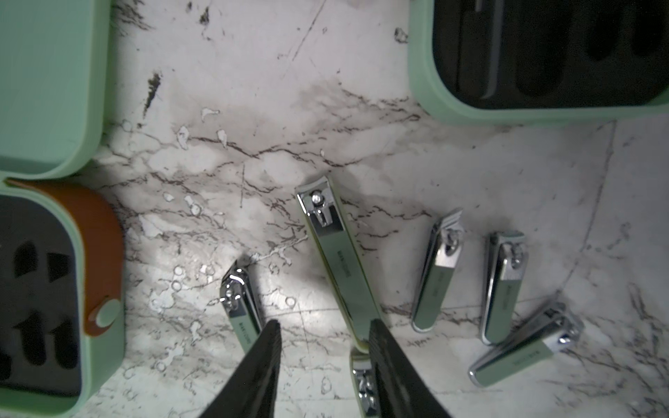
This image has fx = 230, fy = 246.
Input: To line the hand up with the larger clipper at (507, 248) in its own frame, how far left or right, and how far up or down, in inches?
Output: Right: 3.1 inches, then up: 1.0 inches.
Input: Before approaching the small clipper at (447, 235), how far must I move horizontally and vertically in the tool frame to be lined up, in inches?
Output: Right: 2.1 inches, then up: 1.1 inches.
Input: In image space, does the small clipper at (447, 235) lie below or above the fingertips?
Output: Above.
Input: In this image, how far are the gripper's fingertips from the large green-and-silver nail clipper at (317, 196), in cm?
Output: 5.5 centimetres.
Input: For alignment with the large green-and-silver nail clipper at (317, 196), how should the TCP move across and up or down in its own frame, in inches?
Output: Left: 0.2 inches, then up: 1.7 inches.
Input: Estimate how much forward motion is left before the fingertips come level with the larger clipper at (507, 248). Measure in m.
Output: 0.023 metres.
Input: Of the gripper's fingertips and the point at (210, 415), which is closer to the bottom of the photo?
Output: The point at (210, 415).
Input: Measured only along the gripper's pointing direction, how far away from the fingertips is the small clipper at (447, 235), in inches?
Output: 1.0 inches.
